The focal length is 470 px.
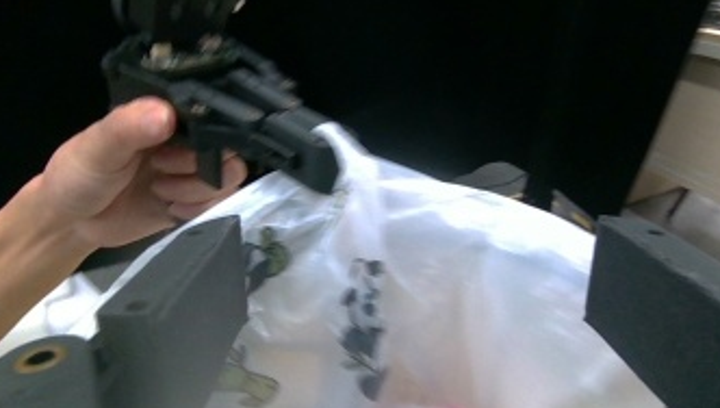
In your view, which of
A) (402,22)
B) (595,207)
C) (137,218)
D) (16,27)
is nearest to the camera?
(137,218)

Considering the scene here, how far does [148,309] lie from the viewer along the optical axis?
0.222 feet

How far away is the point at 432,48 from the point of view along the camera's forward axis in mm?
1348

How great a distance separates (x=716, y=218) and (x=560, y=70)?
101.7cm

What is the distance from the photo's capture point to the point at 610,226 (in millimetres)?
92

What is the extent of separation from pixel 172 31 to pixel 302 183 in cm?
10.4

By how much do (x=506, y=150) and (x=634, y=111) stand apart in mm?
427

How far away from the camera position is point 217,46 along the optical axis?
25.3 centimetres

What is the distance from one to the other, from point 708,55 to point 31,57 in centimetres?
182.6

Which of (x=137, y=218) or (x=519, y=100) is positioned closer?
(x=137, y=218)

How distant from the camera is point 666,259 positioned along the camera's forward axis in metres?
0.079

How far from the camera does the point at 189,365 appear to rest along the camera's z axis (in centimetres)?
7.7

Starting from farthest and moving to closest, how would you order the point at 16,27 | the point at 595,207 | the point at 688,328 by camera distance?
the point at 595,207 > the point at 16,27 > the point at 688,328

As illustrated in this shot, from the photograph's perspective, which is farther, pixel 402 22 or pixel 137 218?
pixel 402 22

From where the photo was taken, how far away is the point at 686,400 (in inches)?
2.95

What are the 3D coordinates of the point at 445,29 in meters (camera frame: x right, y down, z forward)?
(0.245, -0.497, 1.341)

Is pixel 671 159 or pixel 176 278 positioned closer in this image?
pixel 176 278

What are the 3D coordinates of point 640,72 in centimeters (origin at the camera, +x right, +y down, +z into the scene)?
(80.4, -37.5, 132.3)

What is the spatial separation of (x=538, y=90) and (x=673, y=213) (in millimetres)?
874

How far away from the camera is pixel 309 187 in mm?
204

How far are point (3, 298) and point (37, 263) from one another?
0.034 metres

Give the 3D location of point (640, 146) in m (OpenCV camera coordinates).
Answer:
(0.850, -0.174, 1.397)

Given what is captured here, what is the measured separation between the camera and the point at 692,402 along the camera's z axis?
0.241ft
